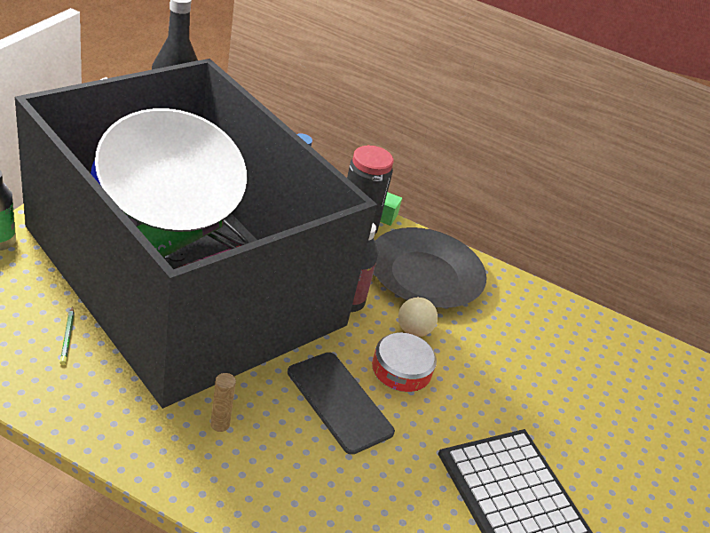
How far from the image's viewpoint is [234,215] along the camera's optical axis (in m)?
1.379

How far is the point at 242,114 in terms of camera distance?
4.158 feet

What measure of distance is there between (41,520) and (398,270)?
0.831 m

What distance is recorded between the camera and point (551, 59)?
4.755 ft

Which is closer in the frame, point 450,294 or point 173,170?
point 173,170

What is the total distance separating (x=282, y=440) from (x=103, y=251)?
1.052 feet

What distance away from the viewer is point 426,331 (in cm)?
122.7

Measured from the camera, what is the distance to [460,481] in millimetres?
1056

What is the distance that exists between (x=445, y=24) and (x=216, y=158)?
0.537m

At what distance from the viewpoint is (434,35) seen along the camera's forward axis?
1519mm

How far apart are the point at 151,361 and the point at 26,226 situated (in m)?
0.369

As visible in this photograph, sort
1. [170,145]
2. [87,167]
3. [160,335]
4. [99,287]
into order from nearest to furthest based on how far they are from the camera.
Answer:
1. [160,335]
2. [99,287]
3. [170,145]
4. [87,167]

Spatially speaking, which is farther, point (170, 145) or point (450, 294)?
point (450, 294)

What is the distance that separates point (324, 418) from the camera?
1.099 metres

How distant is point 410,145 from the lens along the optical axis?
5.455ft

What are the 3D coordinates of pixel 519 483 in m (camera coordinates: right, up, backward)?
(0.203, -0.268, -1.066)

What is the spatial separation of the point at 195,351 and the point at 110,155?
294mm

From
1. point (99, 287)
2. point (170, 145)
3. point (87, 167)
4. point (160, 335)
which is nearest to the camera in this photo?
point (160, 335)

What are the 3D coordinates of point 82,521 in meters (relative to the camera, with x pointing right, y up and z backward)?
(-0.507, -0.474, -1.606)

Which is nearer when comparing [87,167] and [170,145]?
[170,145]

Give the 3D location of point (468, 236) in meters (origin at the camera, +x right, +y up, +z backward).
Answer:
(0.225, 0.059, -1.716)

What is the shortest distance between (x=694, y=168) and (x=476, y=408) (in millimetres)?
600

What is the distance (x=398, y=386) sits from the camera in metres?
1.157
